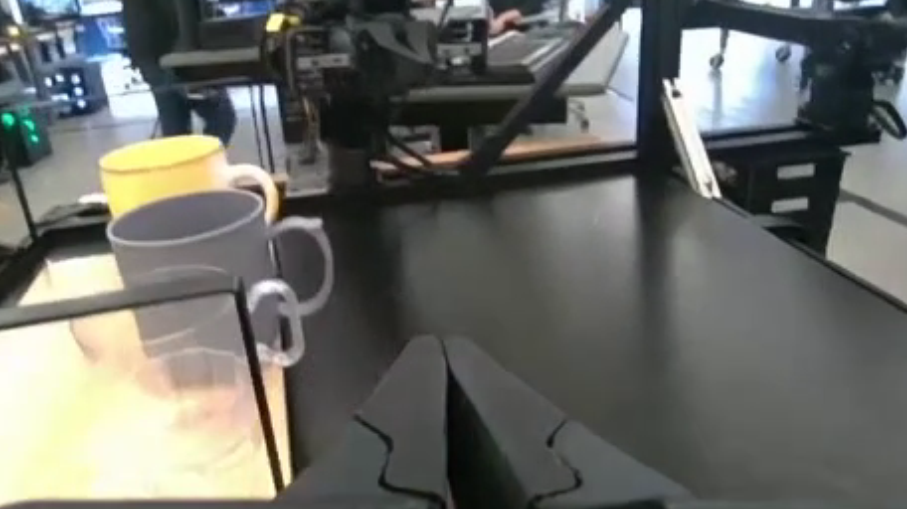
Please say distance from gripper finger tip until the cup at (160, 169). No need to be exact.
roughly 361 mm
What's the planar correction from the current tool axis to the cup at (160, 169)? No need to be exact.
159 mm left / 34 mm down
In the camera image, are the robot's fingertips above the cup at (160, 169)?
no
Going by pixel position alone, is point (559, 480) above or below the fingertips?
below
